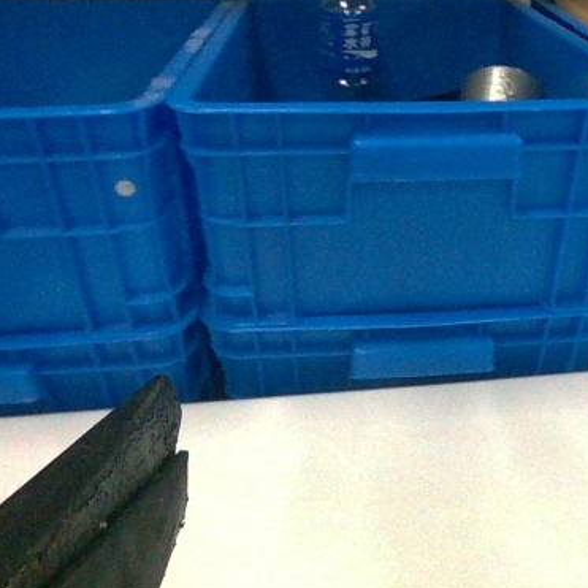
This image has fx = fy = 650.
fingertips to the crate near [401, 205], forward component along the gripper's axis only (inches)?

11.8 inches

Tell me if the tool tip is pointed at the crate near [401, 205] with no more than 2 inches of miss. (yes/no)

No

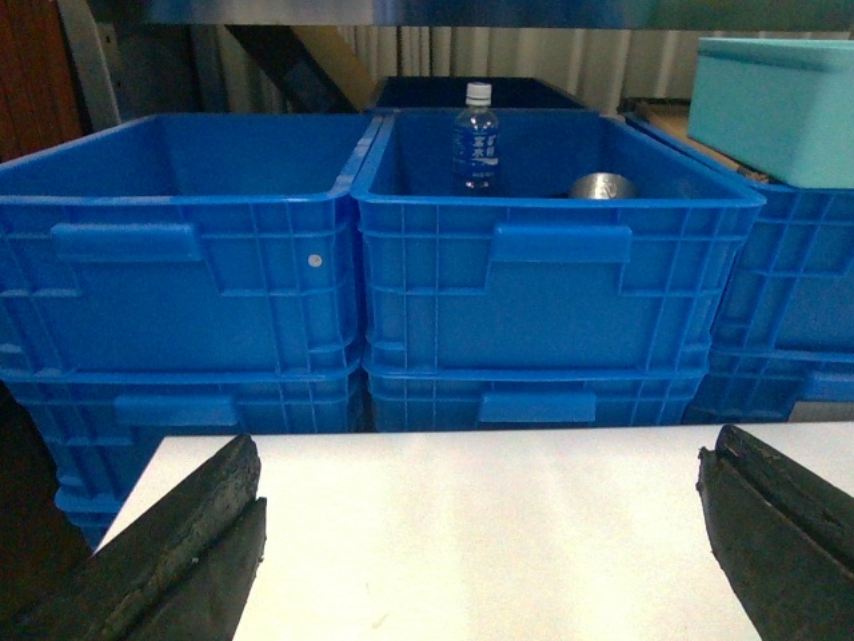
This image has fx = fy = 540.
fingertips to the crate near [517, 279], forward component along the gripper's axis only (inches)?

12.6 inches

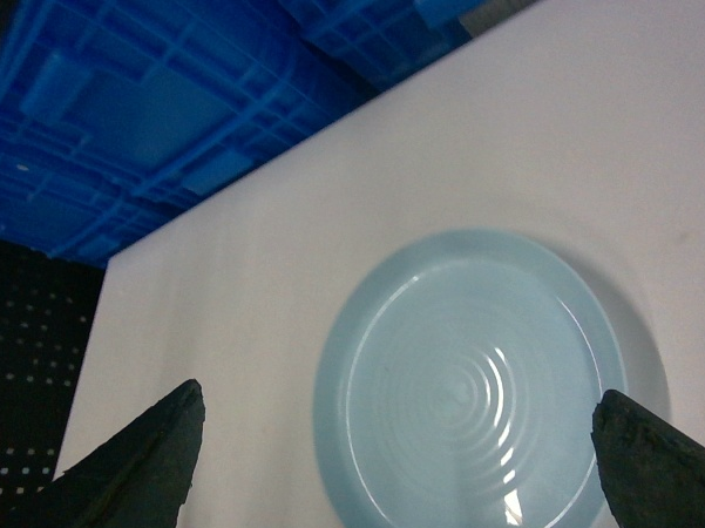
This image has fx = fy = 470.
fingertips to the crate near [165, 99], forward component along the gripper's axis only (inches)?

14.4 inches

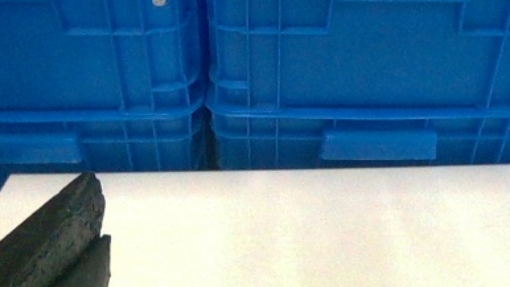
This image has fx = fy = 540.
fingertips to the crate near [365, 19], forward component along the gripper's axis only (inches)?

12.6 inches

